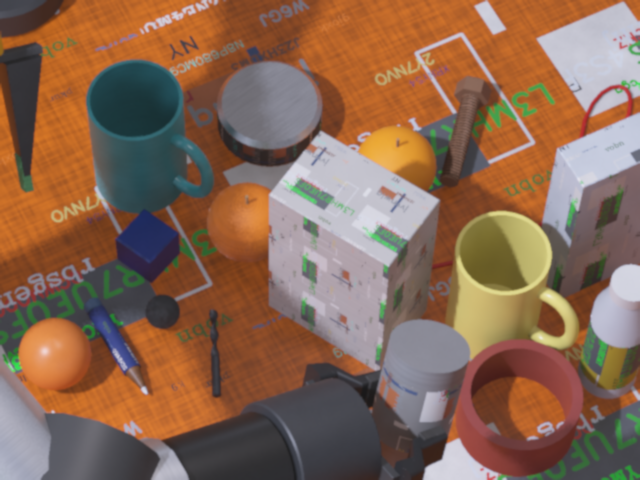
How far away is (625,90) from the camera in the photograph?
1893 mm

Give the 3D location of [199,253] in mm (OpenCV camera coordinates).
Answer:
(-95, 11, 1812)

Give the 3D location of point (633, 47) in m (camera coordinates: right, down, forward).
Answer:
(0.262, -0.161, 1.918)

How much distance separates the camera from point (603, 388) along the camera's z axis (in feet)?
5.71

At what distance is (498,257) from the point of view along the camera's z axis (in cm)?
176.1

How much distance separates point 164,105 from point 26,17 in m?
0.16

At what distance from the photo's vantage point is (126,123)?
1841 mm

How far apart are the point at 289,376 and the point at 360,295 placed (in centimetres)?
11.6

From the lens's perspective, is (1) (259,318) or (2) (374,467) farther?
(1) (259,318)

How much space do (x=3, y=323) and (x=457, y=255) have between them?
0.36 metres

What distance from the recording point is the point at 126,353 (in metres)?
1.75

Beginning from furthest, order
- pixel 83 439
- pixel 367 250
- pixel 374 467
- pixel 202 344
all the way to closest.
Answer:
pixel 202 344 → pixel 367 250 → pixel 374 467 → pixel 83 439

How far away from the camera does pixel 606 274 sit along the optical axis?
70.84 inches

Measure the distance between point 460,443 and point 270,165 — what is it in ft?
0.93

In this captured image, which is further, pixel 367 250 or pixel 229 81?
pixel 229 81

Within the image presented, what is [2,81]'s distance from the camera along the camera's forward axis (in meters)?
1.57

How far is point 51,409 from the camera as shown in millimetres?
1741
